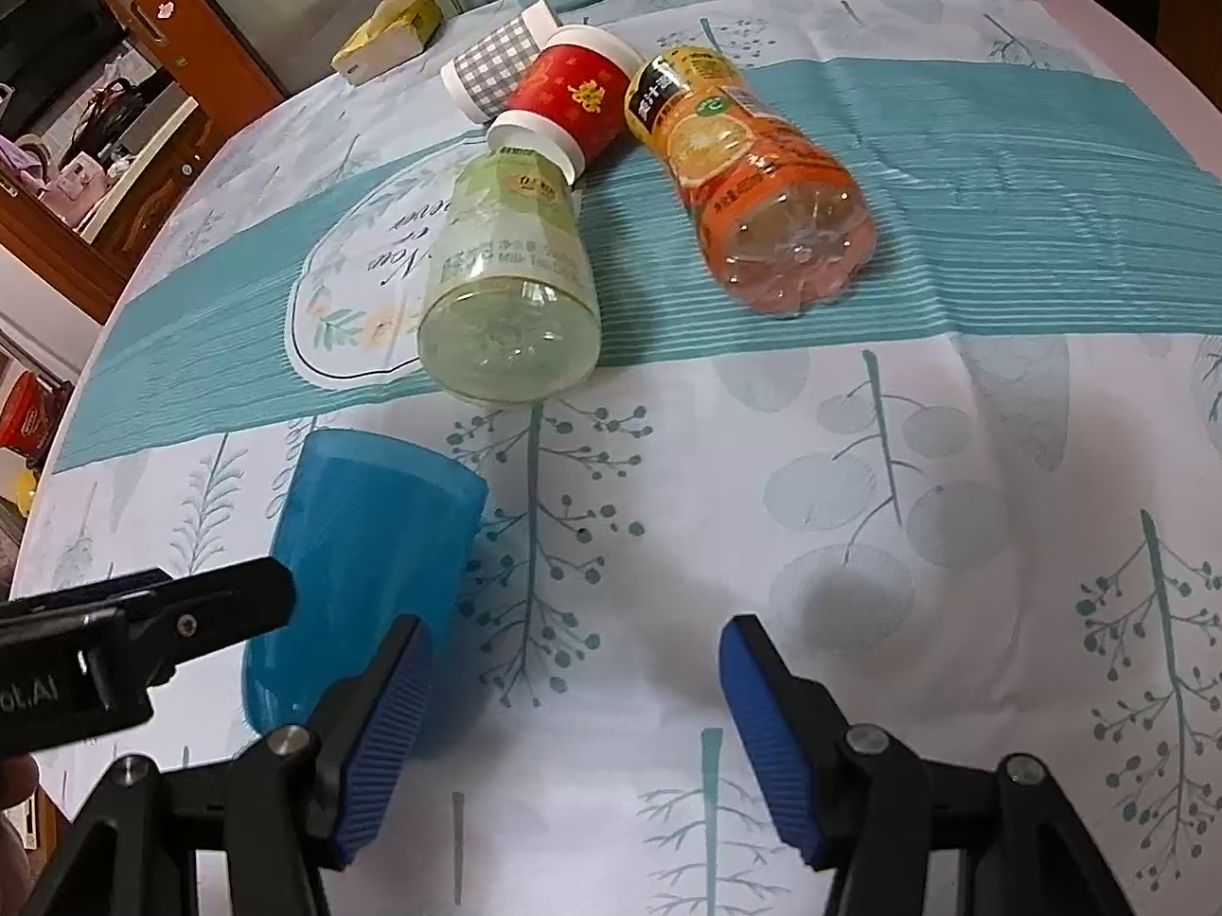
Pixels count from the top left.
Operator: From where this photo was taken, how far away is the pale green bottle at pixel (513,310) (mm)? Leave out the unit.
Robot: 184
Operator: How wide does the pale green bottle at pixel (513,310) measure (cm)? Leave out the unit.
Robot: 5.6
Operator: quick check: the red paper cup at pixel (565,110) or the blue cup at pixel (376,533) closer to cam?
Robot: blue cup
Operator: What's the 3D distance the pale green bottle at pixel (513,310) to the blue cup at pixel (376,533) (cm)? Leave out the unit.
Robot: 8.3
